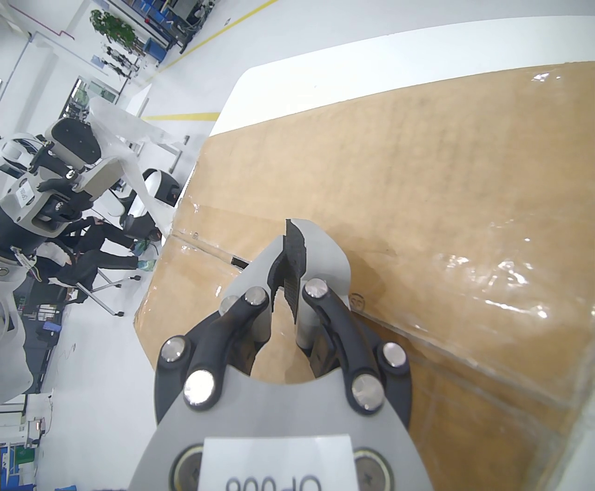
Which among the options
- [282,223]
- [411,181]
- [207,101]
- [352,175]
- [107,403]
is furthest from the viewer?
[207,101]

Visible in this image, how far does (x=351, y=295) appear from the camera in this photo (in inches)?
4.00

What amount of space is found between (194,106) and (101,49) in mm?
4513

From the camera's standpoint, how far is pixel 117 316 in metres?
2.331

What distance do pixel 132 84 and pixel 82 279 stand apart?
220.57 inches

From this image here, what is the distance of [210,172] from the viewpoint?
0.227 meters

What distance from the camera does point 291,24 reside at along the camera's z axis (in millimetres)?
1834

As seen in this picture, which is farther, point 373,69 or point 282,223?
point 373,69

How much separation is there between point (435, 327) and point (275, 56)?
2.350 m

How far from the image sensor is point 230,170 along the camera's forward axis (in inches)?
7.93

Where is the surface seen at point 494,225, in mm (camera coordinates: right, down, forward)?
(70, -4, 71)

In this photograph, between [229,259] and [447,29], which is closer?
[229,259]

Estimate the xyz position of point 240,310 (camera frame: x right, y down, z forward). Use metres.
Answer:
(-0.017, 0.026, 0.078)

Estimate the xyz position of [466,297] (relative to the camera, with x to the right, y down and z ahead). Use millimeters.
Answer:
(59, 20, 71)

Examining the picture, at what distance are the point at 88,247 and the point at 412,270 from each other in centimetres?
241.8

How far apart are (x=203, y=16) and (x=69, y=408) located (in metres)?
6.319

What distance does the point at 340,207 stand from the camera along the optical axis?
0.115 meters

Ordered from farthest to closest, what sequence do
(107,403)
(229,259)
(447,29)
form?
(107,403), (447,29), (229,259)

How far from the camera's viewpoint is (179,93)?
10.771ft

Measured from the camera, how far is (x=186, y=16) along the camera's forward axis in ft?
12.478

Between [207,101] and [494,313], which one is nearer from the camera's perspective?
[494,313]

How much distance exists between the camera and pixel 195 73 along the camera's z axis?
10.214 ft

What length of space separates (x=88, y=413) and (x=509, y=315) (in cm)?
343.8
